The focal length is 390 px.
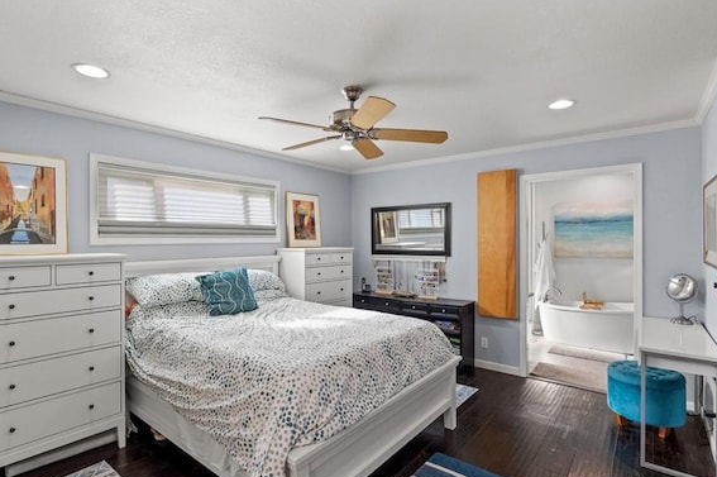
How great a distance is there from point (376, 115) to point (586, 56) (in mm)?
1168

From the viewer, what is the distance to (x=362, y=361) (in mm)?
2291

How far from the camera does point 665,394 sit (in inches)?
108

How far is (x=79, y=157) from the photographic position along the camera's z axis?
2.93m

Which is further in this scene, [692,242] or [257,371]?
[692,242]

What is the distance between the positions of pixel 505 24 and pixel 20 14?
2172 millimetres

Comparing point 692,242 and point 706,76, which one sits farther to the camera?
point 692,242

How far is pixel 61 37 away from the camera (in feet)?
6.05

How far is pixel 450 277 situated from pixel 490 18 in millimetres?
3344

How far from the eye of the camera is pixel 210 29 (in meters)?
1.80

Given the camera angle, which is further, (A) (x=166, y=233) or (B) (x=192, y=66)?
(A) (x=166, y=233)

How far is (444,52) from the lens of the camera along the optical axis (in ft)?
6.78

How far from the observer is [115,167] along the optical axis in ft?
10.4

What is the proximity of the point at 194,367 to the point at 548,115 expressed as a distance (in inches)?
127

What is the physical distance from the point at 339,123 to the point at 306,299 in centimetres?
241

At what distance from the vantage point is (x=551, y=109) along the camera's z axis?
3.02m

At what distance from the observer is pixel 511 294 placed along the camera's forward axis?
4209 millimetres

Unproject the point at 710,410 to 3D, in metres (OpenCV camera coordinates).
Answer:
(2.71, 1.33, 3.09)

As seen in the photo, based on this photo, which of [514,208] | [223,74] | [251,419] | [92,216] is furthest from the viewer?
[514,208]

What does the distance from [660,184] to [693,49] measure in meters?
1.74

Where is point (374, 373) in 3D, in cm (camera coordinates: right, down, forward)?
(10, 82, 233)

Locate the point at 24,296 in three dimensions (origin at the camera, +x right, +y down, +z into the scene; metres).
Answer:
(-2.04, 0.36, 2.28)

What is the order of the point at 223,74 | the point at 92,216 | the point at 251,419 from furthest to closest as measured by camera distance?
the point at 92,216, the point at 223,74, the point at 251,419
